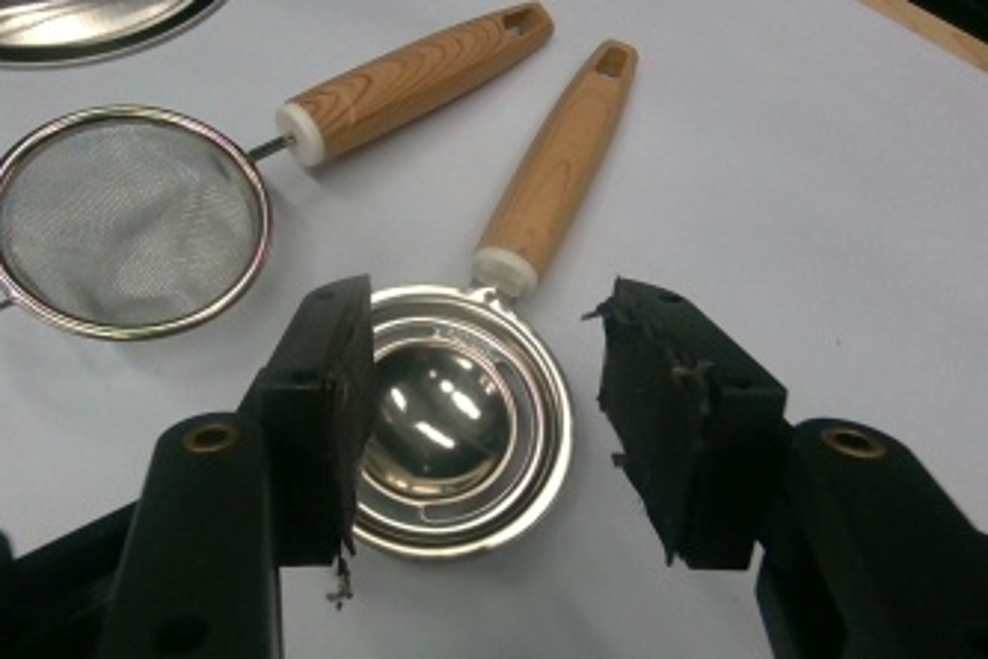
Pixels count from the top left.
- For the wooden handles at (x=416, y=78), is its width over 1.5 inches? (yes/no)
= no
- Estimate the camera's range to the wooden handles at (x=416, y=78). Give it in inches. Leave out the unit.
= 8.2
